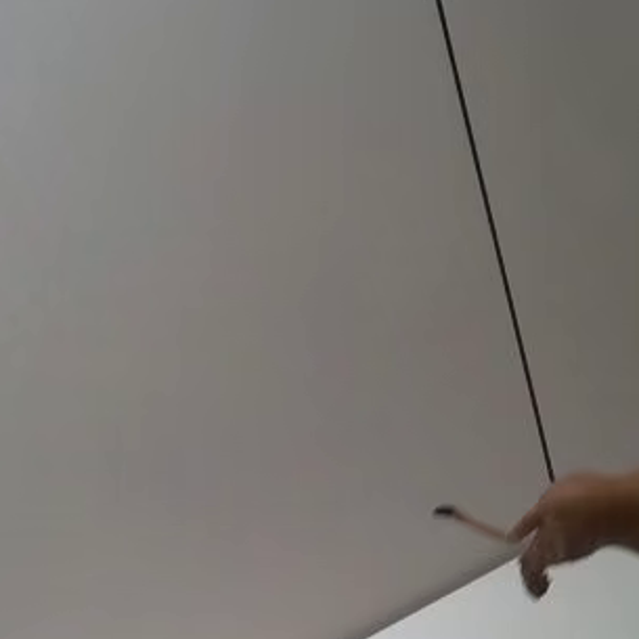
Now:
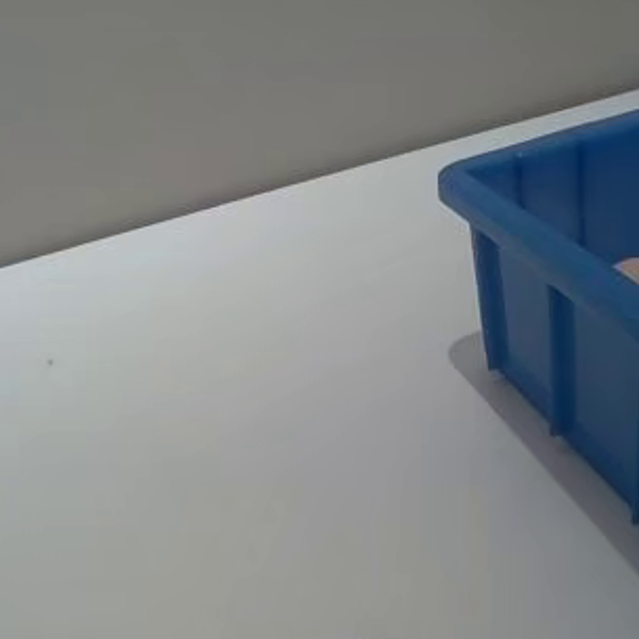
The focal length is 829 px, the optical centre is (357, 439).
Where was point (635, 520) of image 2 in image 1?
out of view
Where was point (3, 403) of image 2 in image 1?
out of view
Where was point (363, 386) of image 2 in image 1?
out of view
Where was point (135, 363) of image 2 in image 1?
out of view
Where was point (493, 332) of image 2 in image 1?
out of view
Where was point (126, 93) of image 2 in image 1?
out of view
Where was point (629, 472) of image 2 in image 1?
out of view
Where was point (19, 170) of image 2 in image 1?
out of view
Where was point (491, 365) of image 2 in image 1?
out of view
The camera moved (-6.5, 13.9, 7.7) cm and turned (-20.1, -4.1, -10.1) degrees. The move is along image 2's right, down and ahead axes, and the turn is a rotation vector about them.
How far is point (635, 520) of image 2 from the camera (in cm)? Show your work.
In image 1: out of view, so can't triangulate
Estimated depth ≈ 22.0 cm
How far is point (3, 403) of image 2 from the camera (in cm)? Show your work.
In image 1: out of view, so can't triangulate
Estimated depth ≈ 32.2 cm
